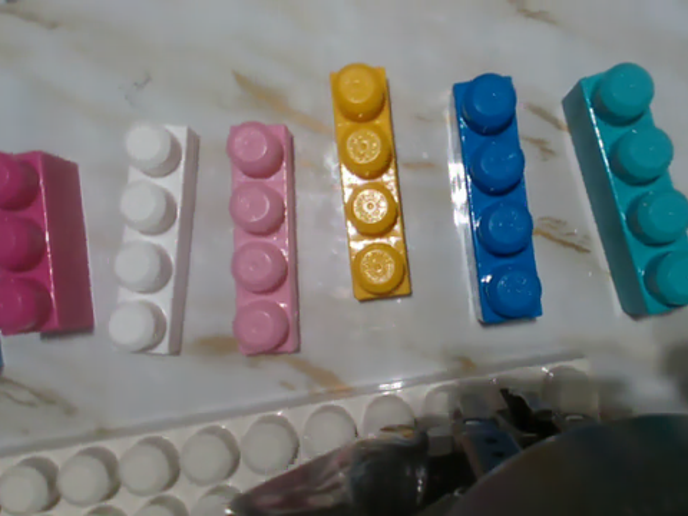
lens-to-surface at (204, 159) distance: 0.387 m
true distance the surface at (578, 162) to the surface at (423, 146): 0.089 m
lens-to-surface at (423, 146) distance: 0.375 m
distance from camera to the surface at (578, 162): 0.366 m
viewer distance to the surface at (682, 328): 0.358 m
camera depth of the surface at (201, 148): 0.387 m
